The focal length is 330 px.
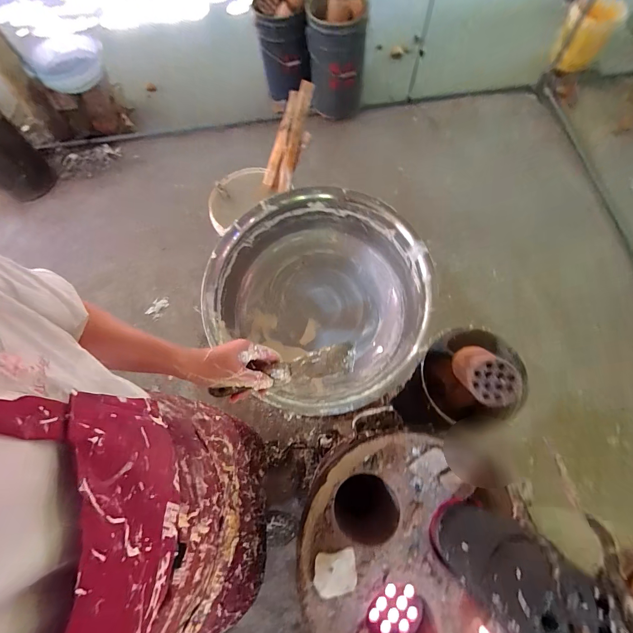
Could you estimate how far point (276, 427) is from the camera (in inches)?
52.93

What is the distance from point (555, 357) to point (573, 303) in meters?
0.316

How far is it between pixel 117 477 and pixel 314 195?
0.706 metres

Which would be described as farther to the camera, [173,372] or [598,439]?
[598,439]

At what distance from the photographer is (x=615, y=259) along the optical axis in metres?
1.646

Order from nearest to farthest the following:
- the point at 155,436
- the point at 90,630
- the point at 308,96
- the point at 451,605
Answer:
1. the point at 90,630
2. the point at 155,436
3. the point at 451,605
4. the point at 308,96

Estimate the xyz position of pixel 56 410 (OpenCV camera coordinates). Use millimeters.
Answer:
(-177, 64, 223)

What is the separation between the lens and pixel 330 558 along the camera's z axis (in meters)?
0.506

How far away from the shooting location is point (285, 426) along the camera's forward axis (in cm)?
134.2

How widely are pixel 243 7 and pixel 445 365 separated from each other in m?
2.082

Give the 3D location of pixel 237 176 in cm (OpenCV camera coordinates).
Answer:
(-25.3, -44.8, 104.9)

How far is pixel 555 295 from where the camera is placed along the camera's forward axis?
1.562 m

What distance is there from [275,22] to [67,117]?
125.3 centimetres

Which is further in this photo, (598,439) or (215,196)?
(598,439)

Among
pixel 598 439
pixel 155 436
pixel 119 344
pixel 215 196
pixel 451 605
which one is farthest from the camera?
pixel 598 439

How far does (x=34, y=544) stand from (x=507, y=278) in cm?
180.2

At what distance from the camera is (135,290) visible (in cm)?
159.1

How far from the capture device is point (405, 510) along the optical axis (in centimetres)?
53.0

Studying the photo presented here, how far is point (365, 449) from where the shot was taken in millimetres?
554

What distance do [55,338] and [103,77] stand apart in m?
2.227

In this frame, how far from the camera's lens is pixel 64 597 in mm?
192

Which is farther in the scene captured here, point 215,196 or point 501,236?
point 501,236

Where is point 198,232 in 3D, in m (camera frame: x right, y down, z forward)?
(-0.598, -0.426, 1.661)
